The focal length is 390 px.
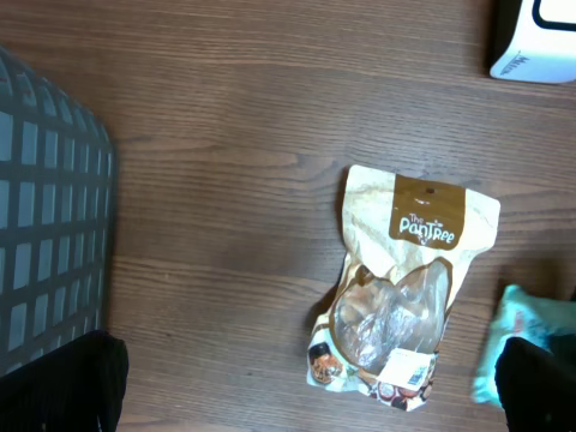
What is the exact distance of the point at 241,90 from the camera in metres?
0.394

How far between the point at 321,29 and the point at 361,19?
0.139ft

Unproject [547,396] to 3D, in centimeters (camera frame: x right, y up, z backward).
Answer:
(5.2, -3.6, -7.4)

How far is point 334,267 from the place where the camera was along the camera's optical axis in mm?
394

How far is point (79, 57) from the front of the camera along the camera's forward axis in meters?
0.400

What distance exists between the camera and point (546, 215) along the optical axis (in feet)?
1.262

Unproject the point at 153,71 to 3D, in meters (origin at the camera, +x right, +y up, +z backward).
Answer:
(-0.135, 0.145, -0.397)

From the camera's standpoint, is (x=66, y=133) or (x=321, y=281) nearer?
(x=66, y=133)

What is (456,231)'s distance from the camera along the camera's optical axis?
347mm

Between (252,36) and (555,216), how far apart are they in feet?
1.174

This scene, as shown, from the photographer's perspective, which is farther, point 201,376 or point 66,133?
point 201,376

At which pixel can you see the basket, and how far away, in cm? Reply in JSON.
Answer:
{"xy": [4, 216], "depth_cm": 21.5}

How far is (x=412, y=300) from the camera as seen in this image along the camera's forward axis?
36.7cm

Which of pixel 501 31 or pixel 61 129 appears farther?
pixel 501 31

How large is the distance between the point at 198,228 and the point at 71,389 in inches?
12.67

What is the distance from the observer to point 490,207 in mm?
366

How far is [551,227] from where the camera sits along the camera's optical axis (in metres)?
0.385

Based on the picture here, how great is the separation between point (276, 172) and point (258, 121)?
0.054m
